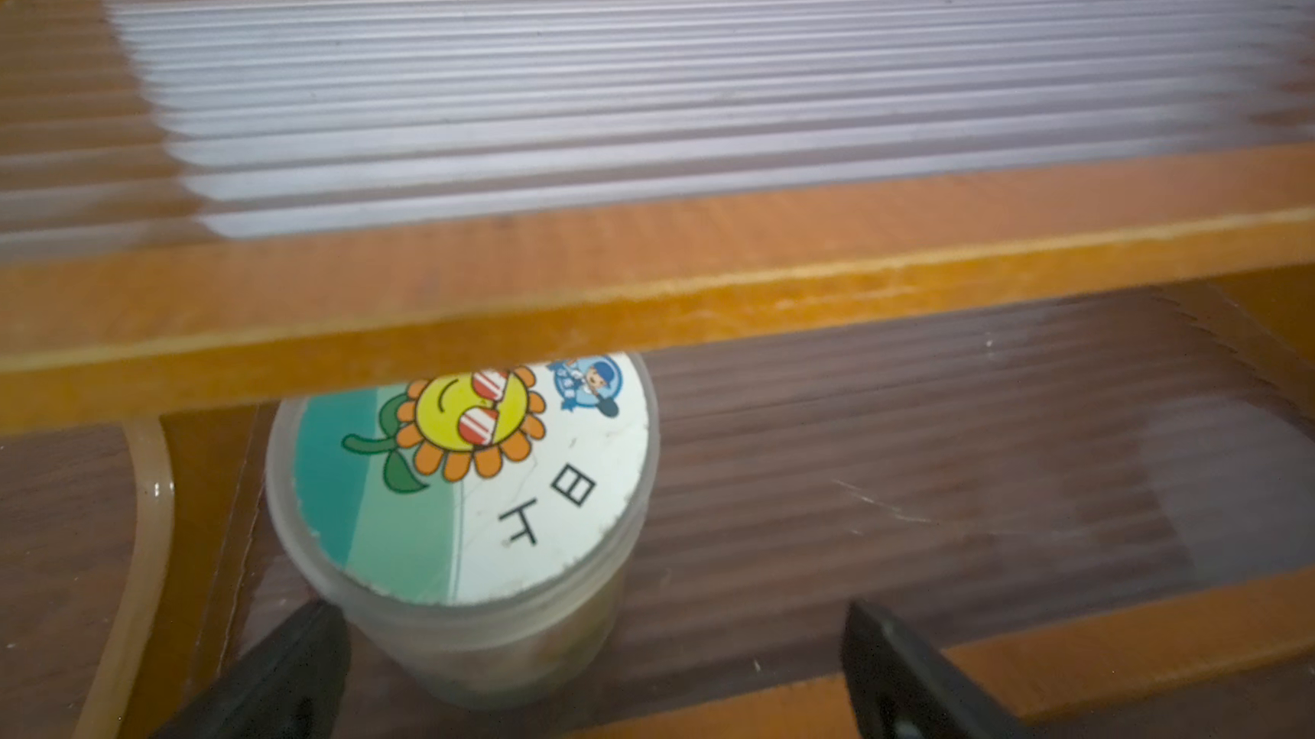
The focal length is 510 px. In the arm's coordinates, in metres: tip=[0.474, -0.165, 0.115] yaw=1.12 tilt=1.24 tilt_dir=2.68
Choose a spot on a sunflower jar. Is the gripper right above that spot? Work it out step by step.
Sunflower jar: pixel (456, 495)
Where the gripper would land: (587, 619)
Error right in the image ≈ -0.026 m
Error up in the image ≈ 0.017 m
Image right, in the arm's axes = (cos(yaw), sin(yaw)) = (cos(1.12), sin(1.12)) = (0.436, 0.900)
Image up, in the arm's axes = (-sin(yaw), cos(yaw)) = (-0.900, 0.436)
Move = error right × image right + error up × image up = -0.026 × (0.436, 0.900) + 0.017 × (-0.900, 0.436) = (-0.027, -0.016) m
New position = tip + move = (0.474, -0.165) + (-0.027, -0.016) = (0.447, -0.181) m
Length of the move = √((-0.027)² + (-0.016)²) = 0.031 m
Lined up (within 0.02 m)? 0.031 ≥ 0.02, so no
